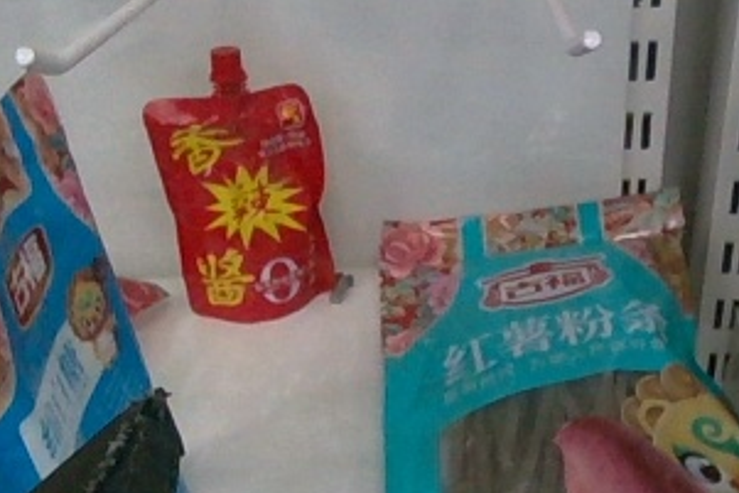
Does the red pouch have a width larger than 14 centimetres?
no
What's the depth to the red pouch? (Unit: centimetres) Just the number.
58.8
